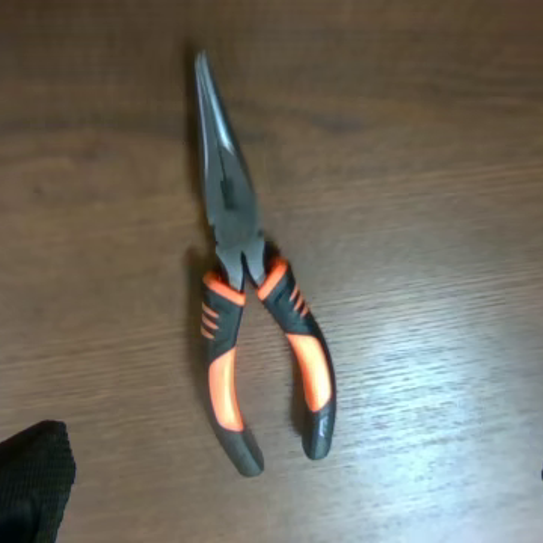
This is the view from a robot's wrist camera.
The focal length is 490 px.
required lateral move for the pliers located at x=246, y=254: Left.
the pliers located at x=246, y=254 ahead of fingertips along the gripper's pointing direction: 9.5 centimeters.
